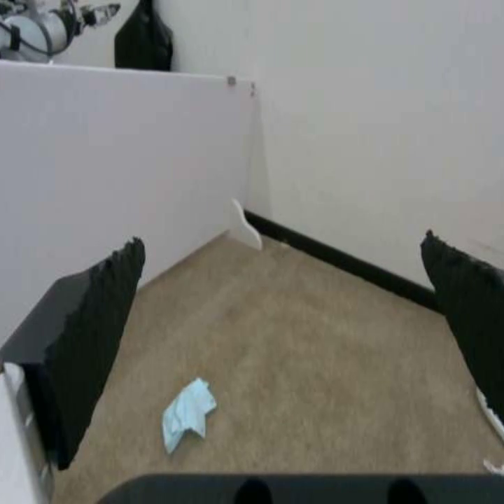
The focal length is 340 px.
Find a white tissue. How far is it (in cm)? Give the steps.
Location: (185, 414)
Opposite edges: (171, 404), (204, 432)
Size in pixels = sqrt((204 - 171)^2 + (432 - 404)^2) = 43 px
Physical size ≈ 7.2 cm
Distance from the camera = focal length * physical size / size in pixels = 340 * 7.2 / 43 = 56.9 cm
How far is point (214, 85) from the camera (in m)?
0.965
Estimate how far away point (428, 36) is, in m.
0.923
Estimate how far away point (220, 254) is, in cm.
113.5
